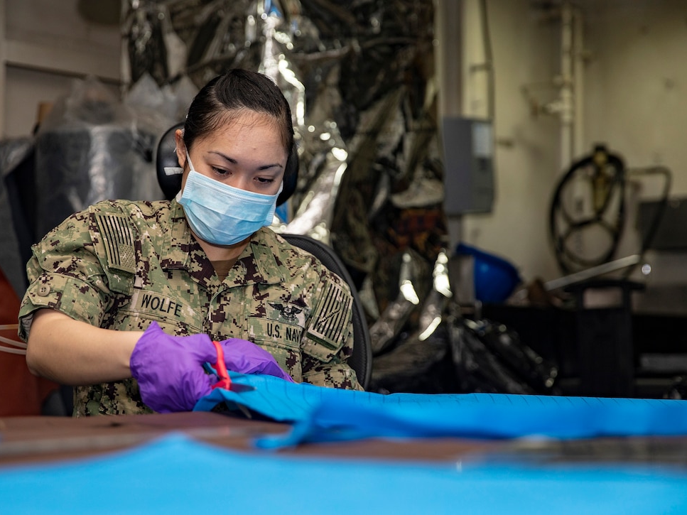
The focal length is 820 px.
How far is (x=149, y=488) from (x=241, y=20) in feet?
7.90

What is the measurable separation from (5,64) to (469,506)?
10.9 ft

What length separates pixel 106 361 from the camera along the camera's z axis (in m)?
1.14

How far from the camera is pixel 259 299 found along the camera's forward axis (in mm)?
1531

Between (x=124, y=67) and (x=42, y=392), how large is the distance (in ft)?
4.46

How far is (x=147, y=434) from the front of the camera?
760 mm

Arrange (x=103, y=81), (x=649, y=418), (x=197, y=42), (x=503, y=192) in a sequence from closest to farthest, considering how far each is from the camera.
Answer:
(x=649, y=418), (x=197, y=42), (x=103, y=81), (x=503, y=192)

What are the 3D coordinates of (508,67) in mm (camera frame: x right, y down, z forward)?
(1093, -1257, 5454)

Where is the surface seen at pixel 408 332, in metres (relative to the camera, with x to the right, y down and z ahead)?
(0.23, 0.27, 2.96)

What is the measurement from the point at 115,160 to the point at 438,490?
7.00ft

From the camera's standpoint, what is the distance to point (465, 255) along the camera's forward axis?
3.52m

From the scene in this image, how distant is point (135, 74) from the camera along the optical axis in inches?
122

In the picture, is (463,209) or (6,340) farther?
(463,209)

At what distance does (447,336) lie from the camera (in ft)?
9.85

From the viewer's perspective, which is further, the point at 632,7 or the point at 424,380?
the point at 632,7

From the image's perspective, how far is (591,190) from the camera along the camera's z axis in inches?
224

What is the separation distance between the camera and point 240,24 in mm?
2784

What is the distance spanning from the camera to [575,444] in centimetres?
67

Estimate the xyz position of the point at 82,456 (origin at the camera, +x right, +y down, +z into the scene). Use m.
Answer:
(-0.21, 0.16, 0.65)

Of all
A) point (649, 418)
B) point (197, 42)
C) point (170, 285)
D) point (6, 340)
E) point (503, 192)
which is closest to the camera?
point (649, 418)

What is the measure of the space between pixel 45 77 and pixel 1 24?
0.32 m

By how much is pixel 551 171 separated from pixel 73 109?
4076 millimetres

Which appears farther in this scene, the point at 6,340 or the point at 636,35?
the point at 636,35
